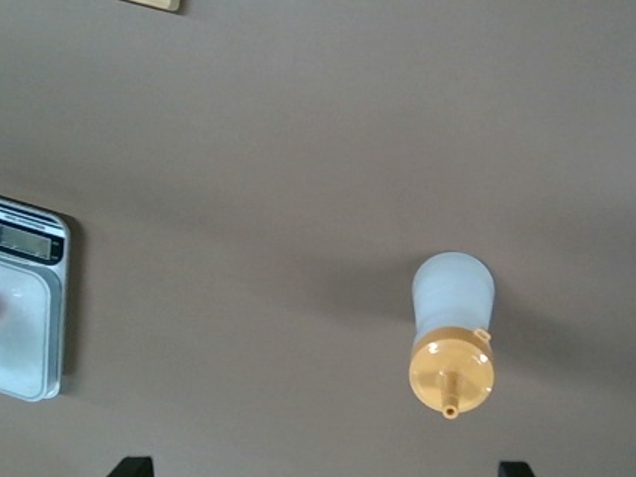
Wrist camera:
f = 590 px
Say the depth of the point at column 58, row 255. 572 mm
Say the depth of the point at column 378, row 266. 517 mm
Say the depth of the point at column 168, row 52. 510 mm
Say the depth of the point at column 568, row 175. 455 mm
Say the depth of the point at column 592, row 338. 486 mm
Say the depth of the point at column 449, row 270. 463 mm
